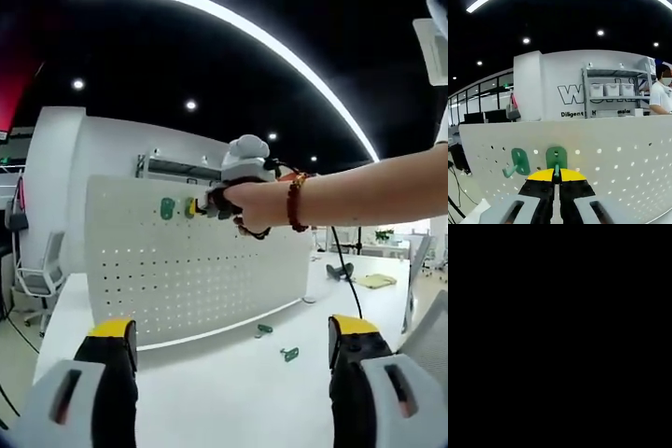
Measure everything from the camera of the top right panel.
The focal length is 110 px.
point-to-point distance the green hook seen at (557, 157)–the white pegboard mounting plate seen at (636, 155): 0.1 m.
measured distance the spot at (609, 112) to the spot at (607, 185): 2.1 m.
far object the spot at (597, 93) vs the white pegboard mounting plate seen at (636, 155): The spot at (597, 93).
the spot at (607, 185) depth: 0.1 m.
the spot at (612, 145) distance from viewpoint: 0.1 m.
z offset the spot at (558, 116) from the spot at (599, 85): 0.7 m.
